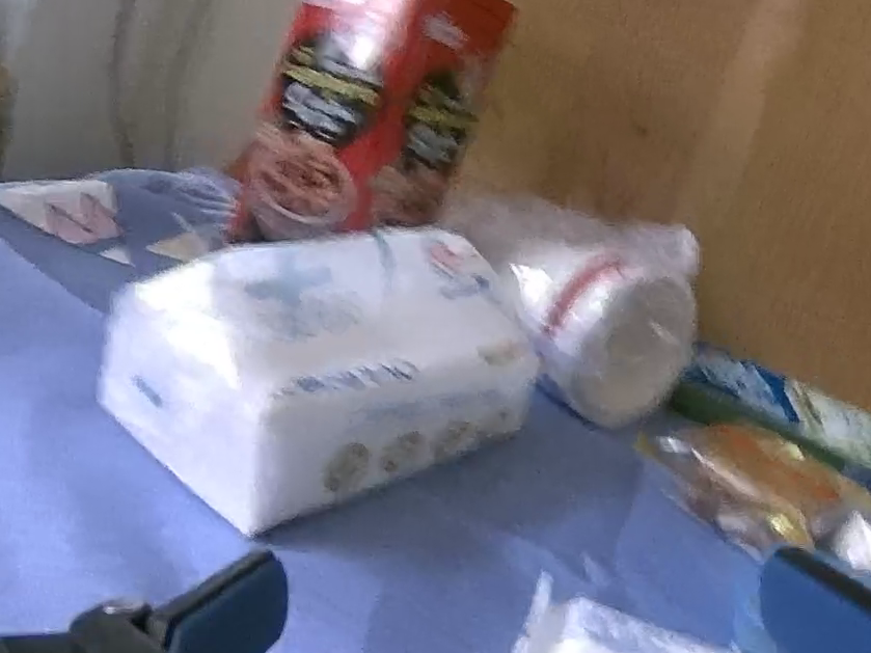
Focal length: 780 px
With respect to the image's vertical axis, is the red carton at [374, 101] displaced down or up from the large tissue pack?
up

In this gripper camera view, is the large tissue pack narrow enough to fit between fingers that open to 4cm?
no

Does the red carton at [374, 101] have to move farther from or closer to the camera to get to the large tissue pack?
closer

